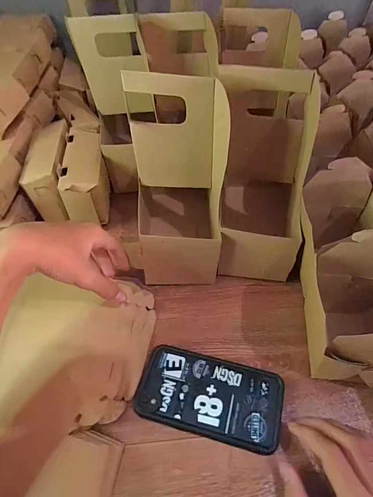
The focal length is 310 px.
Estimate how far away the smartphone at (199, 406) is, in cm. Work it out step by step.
Opposite edges: (141, 375), (282, 417)
Actual size parallel to the image plane ≈ 15.2 cm
Apparent size = √((282 - 141)² + (417 - 375)²) = 147 px
Distance = focal length × actual size / apparent size = 310 × 15.2 / 147 = 32.1 cm
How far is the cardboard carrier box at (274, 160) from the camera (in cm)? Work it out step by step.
Opposite edges: (269, 67), (268, 280)
Actual size parallel to the image plane ≈ 26.3 cm
Apparent size = √((269 - 268)² + (280 - 67)²) = 213 px
Distance = focal length × actual size / apparent size = 310 × 26.3 / 213 = 38.3 cm
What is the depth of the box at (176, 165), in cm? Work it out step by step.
Opposite edges: (173, 74), (196, 284)
Actual size parallel to the image plane ≈ 26.3 cm
Apparent size = √((196 - 173)² + (284 - 74)²) = 211 px
Distance = focal length × actual size / apparent size = 310 × 26.3 / 211 = 38.6 cm
